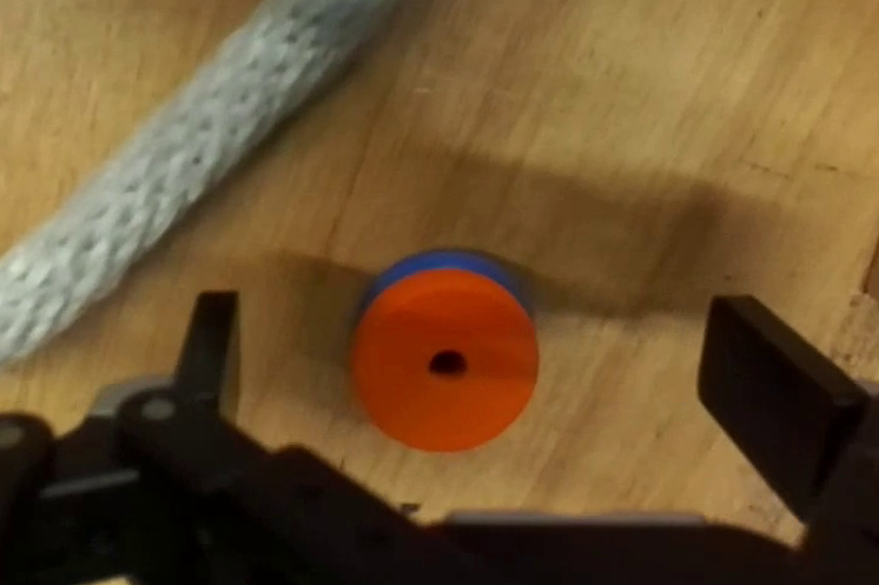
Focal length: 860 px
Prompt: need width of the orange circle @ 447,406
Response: 38 mm

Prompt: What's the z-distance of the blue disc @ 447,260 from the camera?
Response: 179 mm

